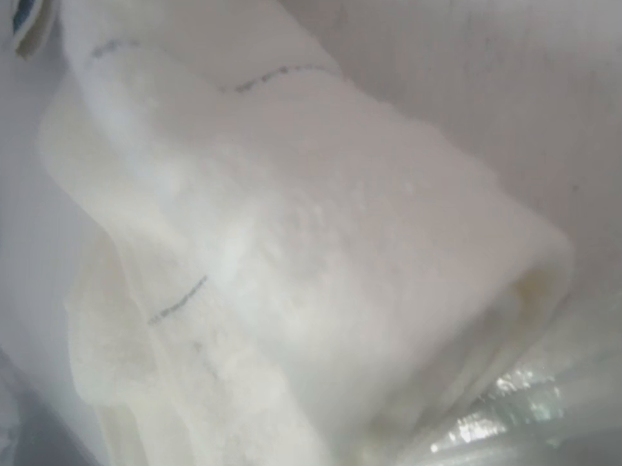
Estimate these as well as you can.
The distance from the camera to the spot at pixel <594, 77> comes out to 7.6 cm.
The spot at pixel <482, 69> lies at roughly 8.8 cm from the camera.
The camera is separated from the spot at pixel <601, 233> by 7.9 cm.
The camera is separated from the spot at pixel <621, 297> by 7.9 cm.
